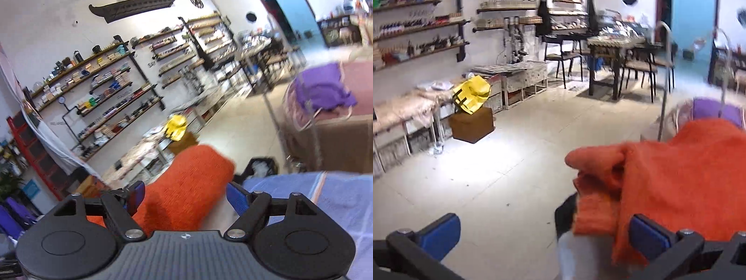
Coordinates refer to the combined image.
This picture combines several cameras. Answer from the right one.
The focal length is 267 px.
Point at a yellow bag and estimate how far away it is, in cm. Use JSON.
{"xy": [471, 94], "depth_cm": 209.3}
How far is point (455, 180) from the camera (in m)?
1.740
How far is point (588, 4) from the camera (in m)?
4.009
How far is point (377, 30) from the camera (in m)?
1.452
